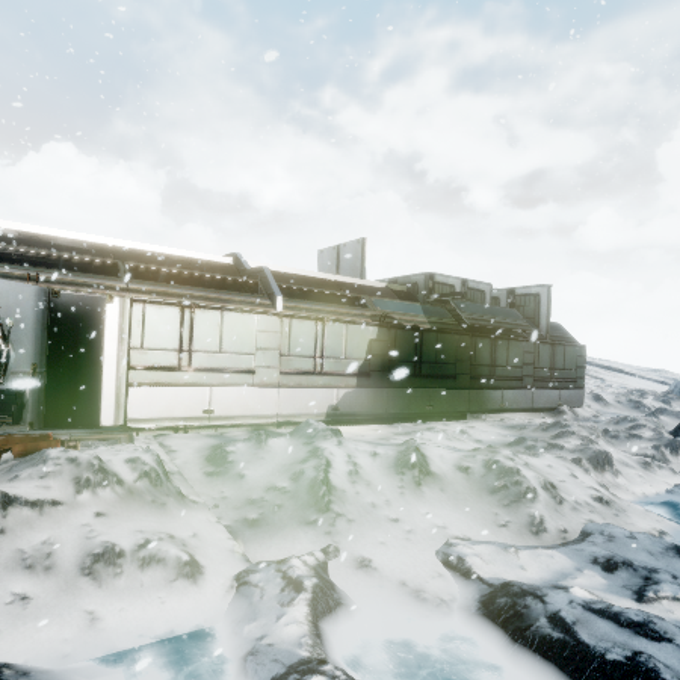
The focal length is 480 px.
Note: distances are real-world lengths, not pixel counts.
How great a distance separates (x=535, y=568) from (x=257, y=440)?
5075 mm

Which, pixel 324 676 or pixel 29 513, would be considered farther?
pixel 29 513

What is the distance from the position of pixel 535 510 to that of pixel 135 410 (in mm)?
7853

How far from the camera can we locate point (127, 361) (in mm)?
9868

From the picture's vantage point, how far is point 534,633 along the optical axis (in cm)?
485

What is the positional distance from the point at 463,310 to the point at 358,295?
11.7ft

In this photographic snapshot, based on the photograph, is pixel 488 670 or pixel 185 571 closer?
pixel 488 670

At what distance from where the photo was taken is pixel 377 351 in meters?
13.8

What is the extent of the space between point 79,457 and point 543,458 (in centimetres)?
901

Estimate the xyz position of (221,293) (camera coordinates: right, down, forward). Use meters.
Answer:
(-2.92, -1.11, 11.64)

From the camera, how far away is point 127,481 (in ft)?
21.6

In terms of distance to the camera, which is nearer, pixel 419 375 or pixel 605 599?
pixel 605 599

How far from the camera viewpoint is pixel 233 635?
15.3 feet

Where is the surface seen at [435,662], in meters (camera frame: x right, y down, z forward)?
(0.93, 3.19, 4.77)

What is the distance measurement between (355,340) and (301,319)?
6.08 ft

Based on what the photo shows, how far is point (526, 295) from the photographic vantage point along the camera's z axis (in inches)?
803

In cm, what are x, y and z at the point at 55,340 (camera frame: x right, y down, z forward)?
(-558, 2, 903)

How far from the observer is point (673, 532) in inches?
353

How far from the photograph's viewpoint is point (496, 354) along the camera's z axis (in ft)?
56.1

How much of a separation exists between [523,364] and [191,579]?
15.3 meters

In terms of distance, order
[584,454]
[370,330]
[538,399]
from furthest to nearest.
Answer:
[538,399]
[370,330]
[584,454]

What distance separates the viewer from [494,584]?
19.7ft

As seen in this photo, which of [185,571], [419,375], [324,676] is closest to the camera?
[324,676]
